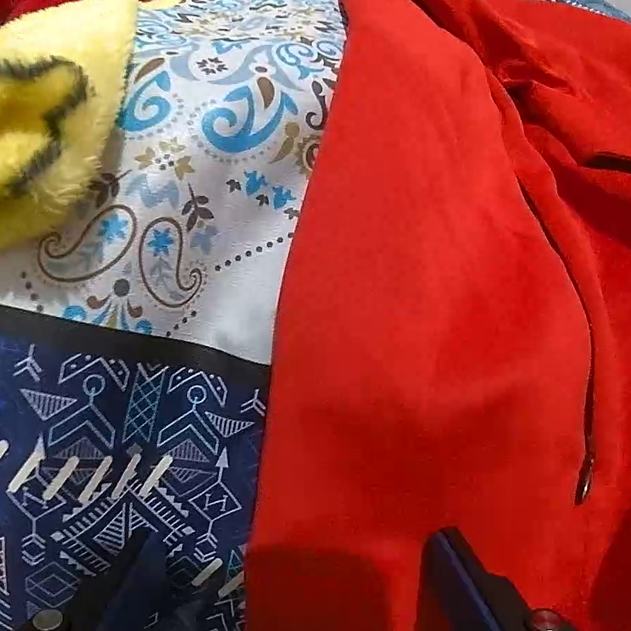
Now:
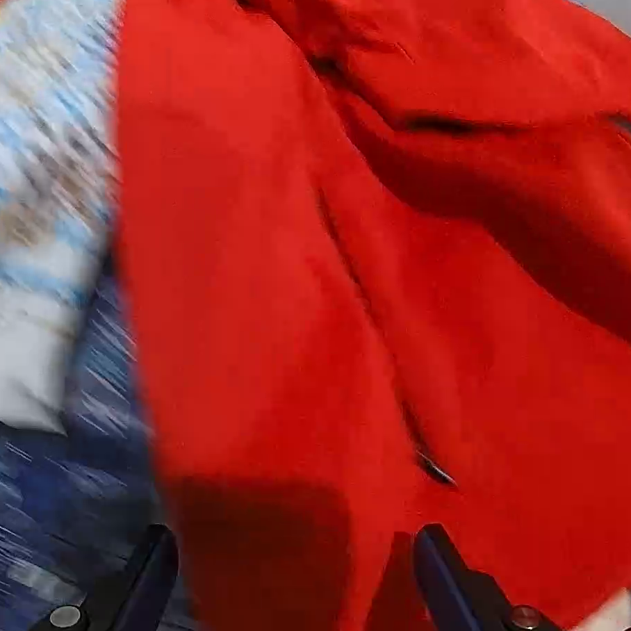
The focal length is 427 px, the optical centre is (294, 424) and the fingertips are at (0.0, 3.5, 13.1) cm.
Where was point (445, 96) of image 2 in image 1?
[618, 137]
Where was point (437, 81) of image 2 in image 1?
[608, 122]
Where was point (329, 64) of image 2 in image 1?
[516, 94]
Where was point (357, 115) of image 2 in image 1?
[546, 145]
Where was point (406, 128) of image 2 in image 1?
[589, 163]
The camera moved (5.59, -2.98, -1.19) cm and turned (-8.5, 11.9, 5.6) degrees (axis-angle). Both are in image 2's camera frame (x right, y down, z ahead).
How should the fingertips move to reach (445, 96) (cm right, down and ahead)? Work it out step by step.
In image 1: (618, 137)
Lens distortion: too large to triangulate
Depth ≈ 16.6 cm
Right of the camera ≈ 8.0 cm
Down from the camera ≈ -17.4 cm
From the fingertips = (right, down, depth) - fingertips = (8.0, -17.4, 16.6) - (0.0, 3.5, 13.1) = (8.0, -20.9, 3.5) cm
Between the fingers? no
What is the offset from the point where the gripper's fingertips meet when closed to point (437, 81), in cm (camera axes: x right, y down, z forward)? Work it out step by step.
In image 1: (608, 122)
Lens distortion: too large to triangulate
Depth ≈ 16.7 cm
Right of the camera ≈ 7.8 cm
Down from the camera ≈ -18.7 cm
From the fingertips = (right, down, depth) - fingertips = (7.8, -18.7, 16.7) - (0.0, 3.5, 13.1) = (7.8, -22.2, 3.6) cm
Between the fingers? no
